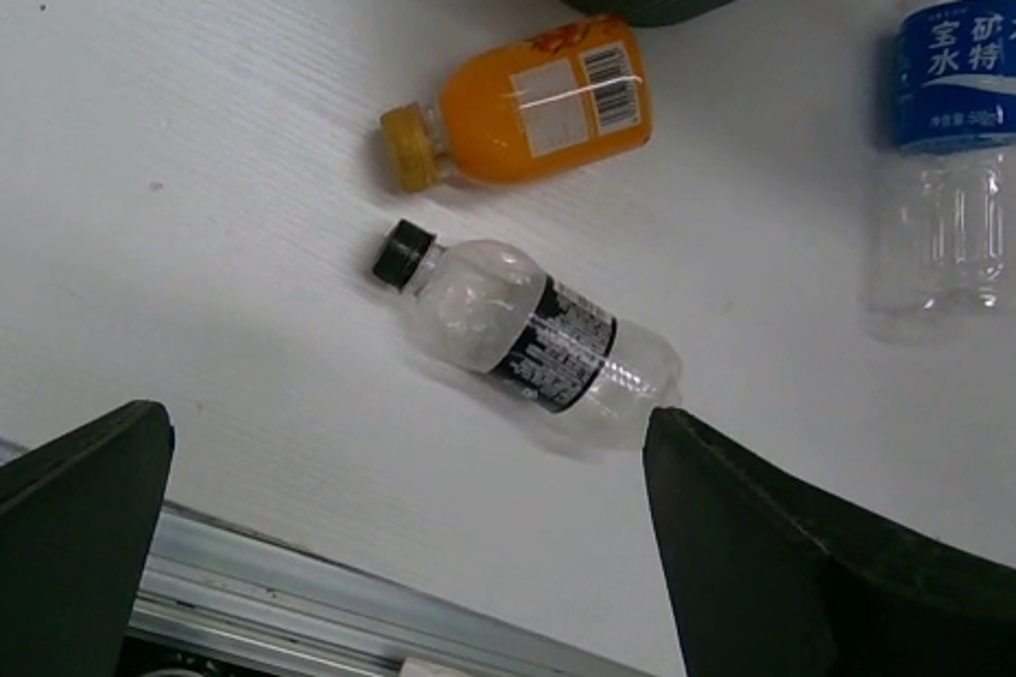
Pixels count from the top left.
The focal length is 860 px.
Operator: What's your best estimate of how long the orange bottle is?
Robot: approx. 0.11m
Operator: How wide is the orange bottle, so I know how far to open the claw?
Robot: approx. 0.06m
Operator: Guess how far the orange bottle is from the lens.
Robot: approx. 0.37m
